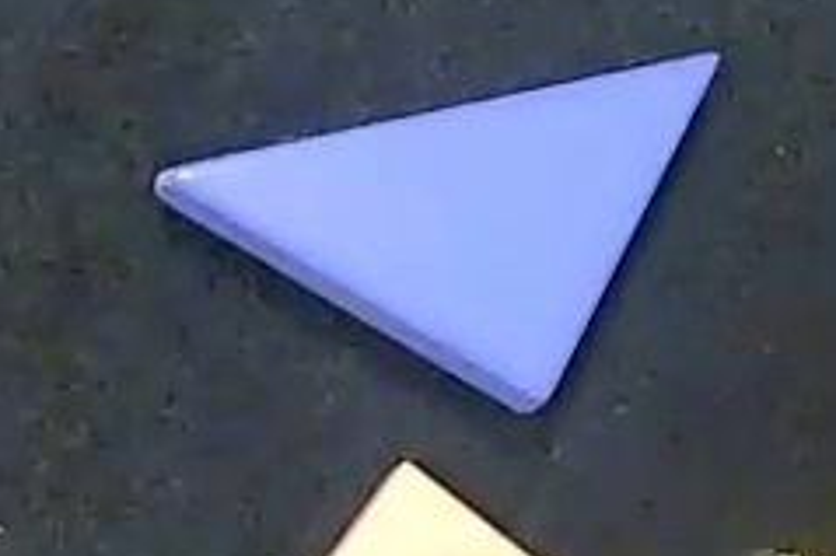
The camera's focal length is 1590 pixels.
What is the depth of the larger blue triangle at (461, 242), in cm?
18.2
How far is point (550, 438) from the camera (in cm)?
18.2
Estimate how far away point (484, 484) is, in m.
0.18
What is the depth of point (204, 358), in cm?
17.4
